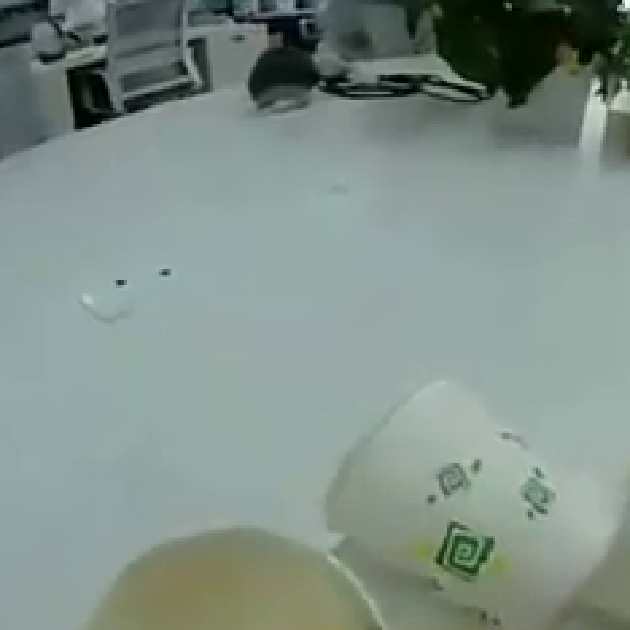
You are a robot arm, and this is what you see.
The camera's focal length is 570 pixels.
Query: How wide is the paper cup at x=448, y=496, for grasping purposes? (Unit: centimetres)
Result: 5.7 centimetres
